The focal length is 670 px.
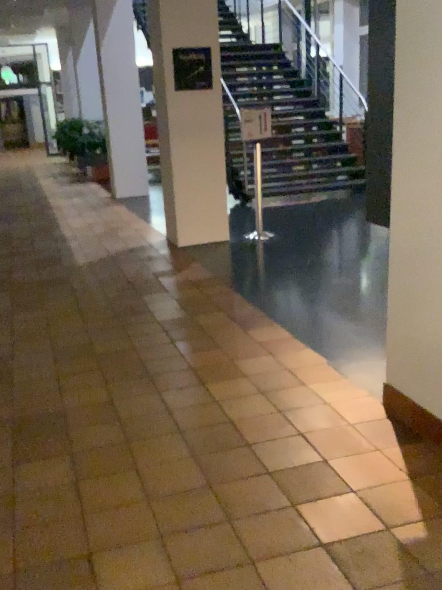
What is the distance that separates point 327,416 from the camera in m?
3.14

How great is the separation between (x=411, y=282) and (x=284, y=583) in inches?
56.3

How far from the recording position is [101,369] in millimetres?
3864

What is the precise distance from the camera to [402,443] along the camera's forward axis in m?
2.88

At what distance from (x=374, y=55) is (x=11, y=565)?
2.51 m

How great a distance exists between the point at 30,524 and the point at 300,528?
0.99 metres

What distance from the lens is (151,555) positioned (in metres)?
2.22

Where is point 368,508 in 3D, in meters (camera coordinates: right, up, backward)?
(0.53, -0.78, -2.40)

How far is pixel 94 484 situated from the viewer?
267cm

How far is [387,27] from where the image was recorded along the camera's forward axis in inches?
113

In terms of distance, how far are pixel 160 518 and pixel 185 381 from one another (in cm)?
125

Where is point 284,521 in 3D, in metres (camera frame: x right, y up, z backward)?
(0.23, -0.81, -2.36)

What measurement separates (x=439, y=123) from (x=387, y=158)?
0.42m

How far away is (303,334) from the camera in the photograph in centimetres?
426

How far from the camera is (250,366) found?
3.80 m

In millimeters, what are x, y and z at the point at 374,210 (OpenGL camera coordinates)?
(716, 390, -3131)

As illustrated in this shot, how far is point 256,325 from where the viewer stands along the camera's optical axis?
14.7 feet

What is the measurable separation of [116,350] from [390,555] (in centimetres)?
239
